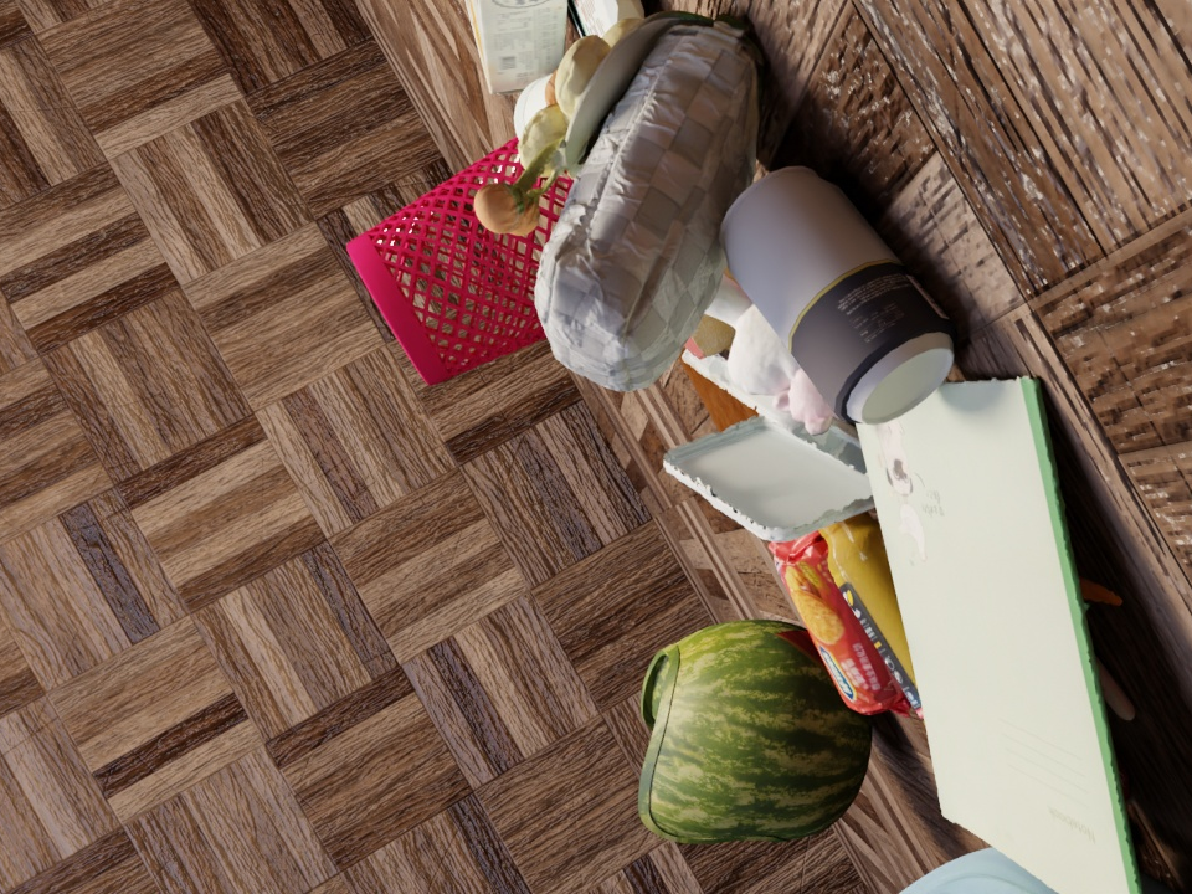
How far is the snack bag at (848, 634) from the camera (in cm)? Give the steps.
Edges: (792, 541), (882, 713)
Physical span ~ 14.6 cm
Span in the image = sqrt((882 - 792)**2 + (713 - 541)**2) = 194 px
Focal length ~ 1140 px
Distance from the camera = focal length * physical span / span in the image = 1140 * 14.6 / 194 = 85.8 cm
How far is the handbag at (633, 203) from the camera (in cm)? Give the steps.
Edges: (700, 16), (590, 381)
Physical span ~ 18.9 cm
Span in the image = sqrt((700 - 590)**2 + (381 - 16)**2) = 381 px
Distance from the camera = focal length * physical span / span in the image = 1140 * 18.9 / 381 = 56.6 cm
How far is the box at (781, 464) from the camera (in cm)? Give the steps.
Edges: (664, 467), (865, 467)
Physical span ~ 13.0 cm
Span in the image = 865 - 664 = 201 px
Distance from the camera = focal length * physical span / span in the image = 1140 * 13.0 / 201 = 73.7 cm
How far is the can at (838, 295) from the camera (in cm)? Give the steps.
Edges: (745, 189), (921, 403)
Physical span ~ 12.6 cm
Span in the image = sqrt((921 - 745)**2 + (403 - 189)**2) = 277 px
Distance from the camera = focal length * physical span / span in the image = 1140 * 12.6 / 277 = 51.9 cm
